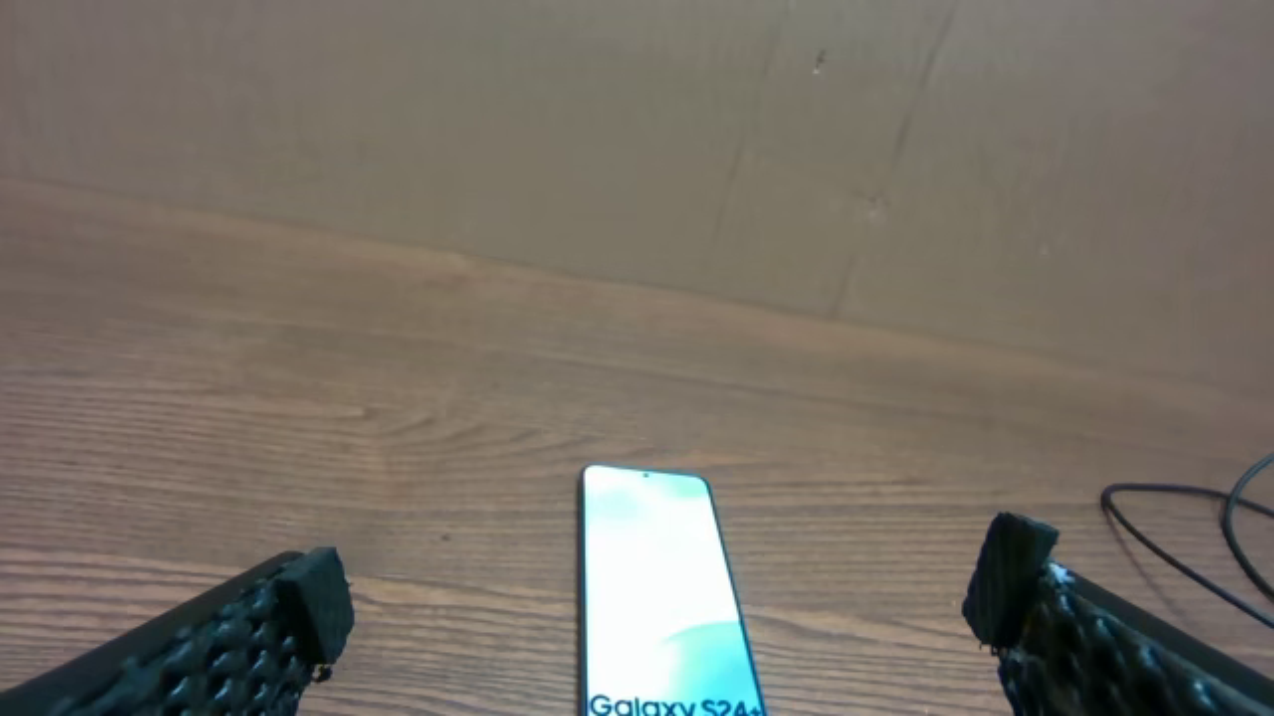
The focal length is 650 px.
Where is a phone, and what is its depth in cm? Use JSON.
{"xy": [665, 655], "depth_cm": 27.3}
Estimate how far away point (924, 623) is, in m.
0.330
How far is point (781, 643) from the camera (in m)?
0.300
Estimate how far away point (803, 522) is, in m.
0.376
